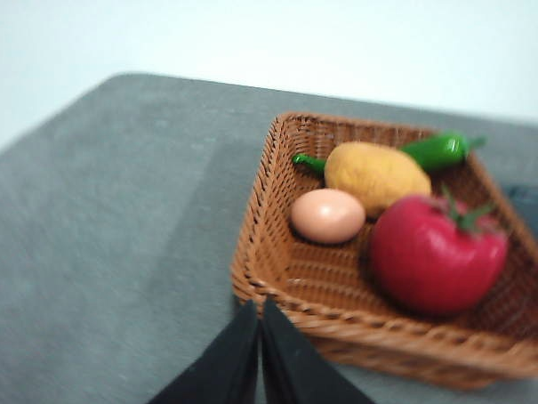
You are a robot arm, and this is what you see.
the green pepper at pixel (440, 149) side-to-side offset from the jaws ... 0.165 m right
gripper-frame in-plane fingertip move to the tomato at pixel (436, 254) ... 0.102 m right and 0.034 m down
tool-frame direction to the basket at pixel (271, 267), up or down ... down
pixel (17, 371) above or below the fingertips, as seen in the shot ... below
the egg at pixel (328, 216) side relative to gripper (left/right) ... right
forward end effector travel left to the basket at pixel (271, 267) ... 0.133 m
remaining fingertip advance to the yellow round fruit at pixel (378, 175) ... 0.217 m
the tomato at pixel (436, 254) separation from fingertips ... 0.154 m
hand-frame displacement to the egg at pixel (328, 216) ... 0.050 m right, 0.037 m down and 0.179 m forward
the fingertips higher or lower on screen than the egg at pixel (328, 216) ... lower
